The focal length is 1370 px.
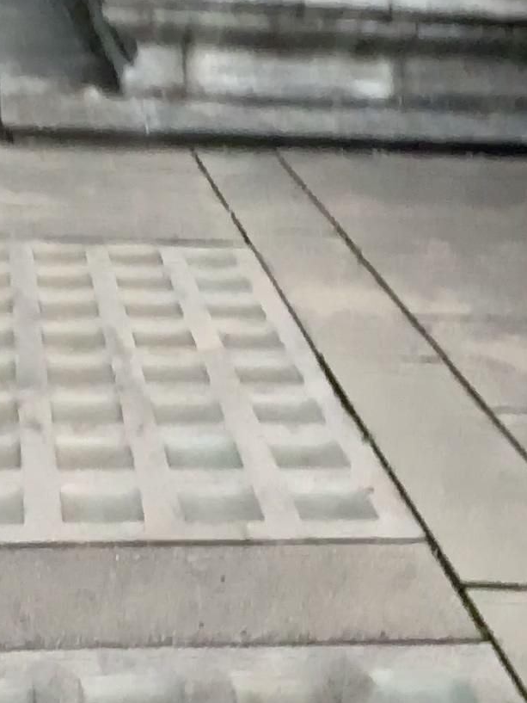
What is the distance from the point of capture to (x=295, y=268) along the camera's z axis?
189 inches

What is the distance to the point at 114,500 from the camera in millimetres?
3109

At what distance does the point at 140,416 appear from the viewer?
3569 millimetres

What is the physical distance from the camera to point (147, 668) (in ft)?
8.19

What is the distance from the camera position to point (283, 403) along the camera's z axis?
3.73 m

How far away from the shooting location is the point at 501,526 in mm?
3163

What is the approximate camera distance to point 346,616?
8.97ft

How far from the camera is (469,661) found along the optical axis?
8.61 feet

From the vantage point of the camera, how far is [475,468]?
3449 mm
